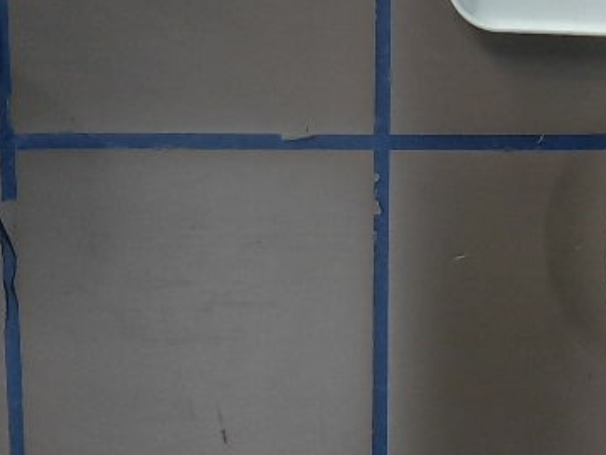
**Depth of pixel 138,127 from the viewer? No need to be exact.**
51 cm

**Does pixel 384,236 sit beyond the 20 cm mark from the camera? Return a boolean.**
True

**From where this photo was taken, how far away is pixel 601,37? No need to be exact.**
47 cm

